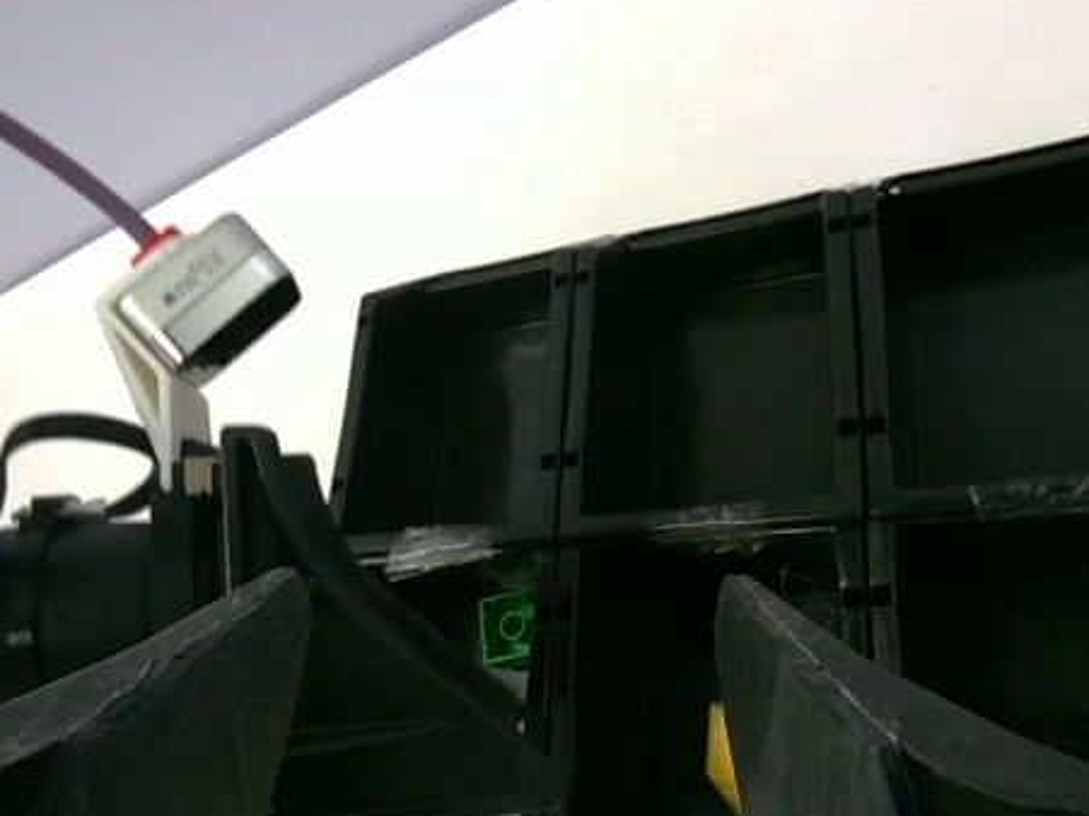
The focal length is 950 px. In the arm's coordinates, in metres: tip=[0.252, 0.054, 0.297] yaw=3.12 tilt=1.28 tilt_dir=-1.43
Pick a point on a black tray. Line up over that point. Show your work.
Black tray: pixel (711, 346)
Spot straight below the gripper: (859, 753)
Offset right in the image ≈ -0.051 m
Offset up in the image ≈ 0.200 m
Image right, in the arm's axes = (cos(yaw), sin(yaw)) = (cos(3.12), sin(3.12)) = (-1.000, 0.022)
Image up, in the arm's axes = (-sin(yaw), cos(yaw)) = (-0.022, -1.000)
Move = offset right * image right + offset up * image up = -0.051 * (-1.000, 0.022) + 0.200 * (-0.022, -1.000) = (0.047, -0.201) m
Goal = tip + move = (0.252, 0.054) + (0.047, -0.201) = (0.299, -0.147) m
Length of the move = sqrt(0.047^2 + (-0.201)^2) = 0.206 m
Lined up before moving (within 0.02 m)? 0.206 >= 0.02, so no
